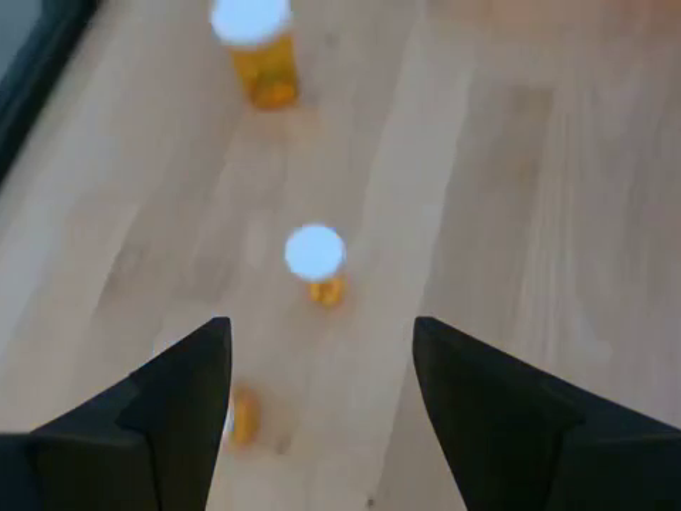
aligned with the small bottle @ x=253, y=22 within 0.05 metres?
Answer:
no
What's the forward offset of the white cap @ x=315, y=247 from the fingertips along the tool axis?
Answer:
Close to 9.6 centimetres.
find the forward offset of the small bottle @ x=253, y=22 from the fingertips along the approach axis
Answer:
Close to 18.1 centimetres.
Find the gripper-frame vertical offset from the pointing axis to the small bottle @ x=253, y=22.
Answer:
Go 9.2 centimetres up.
